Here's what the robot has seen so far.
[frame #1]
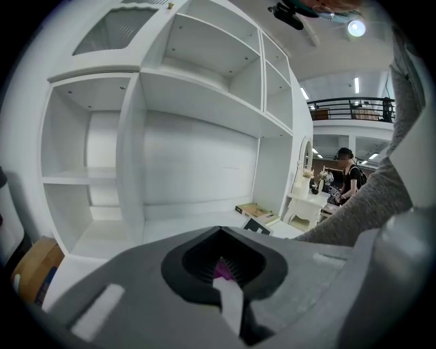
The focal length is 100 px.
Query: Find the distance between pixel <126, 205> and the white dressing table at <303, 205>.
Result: 1461 millimetres
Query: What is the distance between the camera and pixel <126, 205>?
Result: 193 millimetres
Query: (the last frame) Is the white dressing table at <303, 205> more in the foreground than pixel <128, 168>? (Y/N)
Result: N
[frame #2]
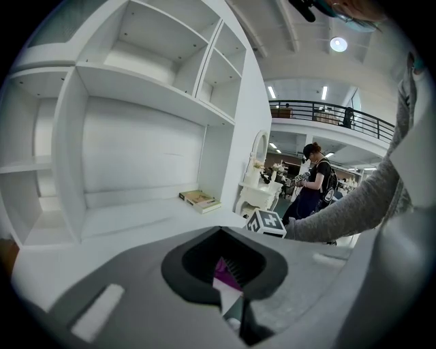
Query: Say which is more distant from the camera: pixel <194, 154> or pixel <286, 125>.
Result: Pixel <286, 125>
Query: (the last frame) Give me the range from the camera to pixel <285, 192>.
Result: 3699 millimetres
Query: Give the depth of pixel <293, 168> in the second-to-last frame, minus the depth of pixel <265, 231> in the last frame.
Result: 933 millimetres
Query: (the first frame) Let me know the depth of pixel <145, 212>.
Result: 398 millimetres
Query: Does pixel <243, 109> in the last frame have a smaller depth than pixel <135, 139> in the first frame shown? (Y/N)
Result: N
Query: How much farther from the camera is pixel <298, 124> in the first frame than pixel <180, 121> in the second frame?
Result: 496 millimetres
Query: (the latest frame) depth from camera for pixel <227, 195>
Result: 1233 millimetres
